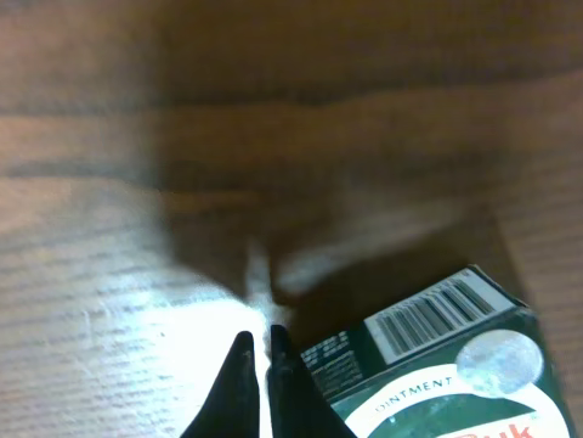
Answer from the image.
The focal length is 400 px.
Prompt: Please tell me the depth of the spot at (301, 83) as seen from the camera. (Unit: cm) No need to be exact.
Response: That's 9 cm.

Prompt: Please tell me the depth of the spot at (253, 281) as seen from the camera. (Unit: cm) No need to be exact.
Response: That's 11 cm.

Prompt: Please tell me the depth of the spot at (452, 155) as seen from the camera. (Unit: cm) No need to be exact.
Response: That's 10 cm.

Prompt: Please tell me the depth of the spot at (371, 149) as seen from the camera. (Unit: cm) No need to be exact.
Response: That's 10 cm.

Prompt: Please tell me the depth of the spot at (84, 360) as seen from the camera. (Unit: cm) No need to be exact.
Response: That's 11 cm.

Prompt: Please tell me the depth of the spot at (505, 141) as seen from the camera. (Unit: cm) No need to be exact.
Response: That's 10 cm.

